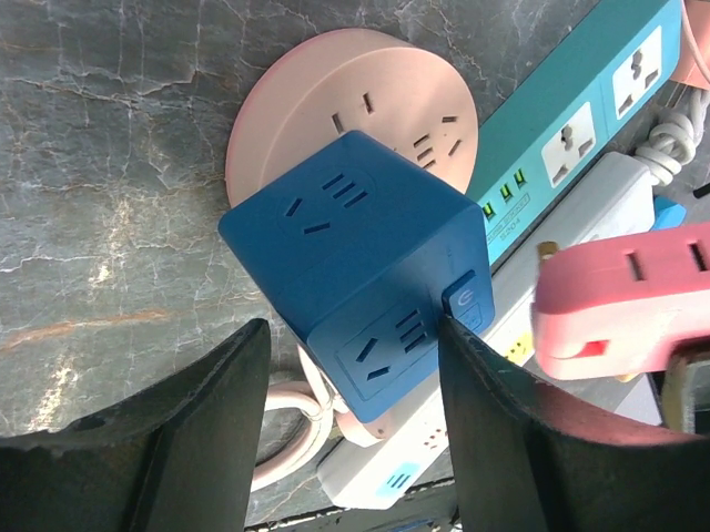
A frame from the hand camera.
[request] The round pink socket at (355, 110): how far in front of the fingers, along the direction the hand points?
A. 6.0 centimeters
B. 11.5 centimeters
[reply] A
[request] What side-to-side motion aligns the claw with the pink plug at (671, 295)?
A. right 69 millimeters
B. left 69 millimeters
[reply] A
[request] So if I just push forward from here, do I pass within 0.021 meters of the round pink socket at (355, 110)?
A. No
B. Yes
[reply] A
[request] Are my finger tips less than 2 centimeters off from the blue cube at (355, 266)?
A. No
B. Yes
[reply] A
